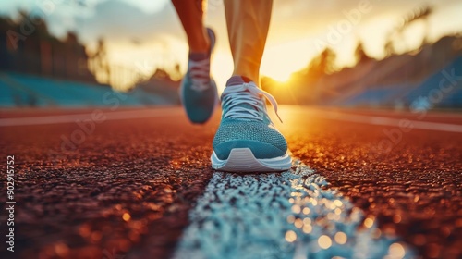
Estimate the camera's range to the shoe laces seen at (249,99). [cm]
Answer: The shoe laces seen at (249,99) sits about 73.0 cm away.
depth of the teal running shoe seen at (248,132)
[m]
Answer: The depth is 0.660 m.
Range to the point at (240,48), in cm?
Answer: Maybe 79.7 cm.
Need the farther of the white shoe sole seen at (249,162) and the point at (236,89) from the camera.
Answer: The point at (236,89) is more distant.
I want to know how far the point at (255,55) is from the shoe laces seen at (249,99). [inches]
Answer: Approximately 4.1 in.
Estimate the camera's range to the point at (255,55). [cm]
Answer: 79.9 cm, roughly.
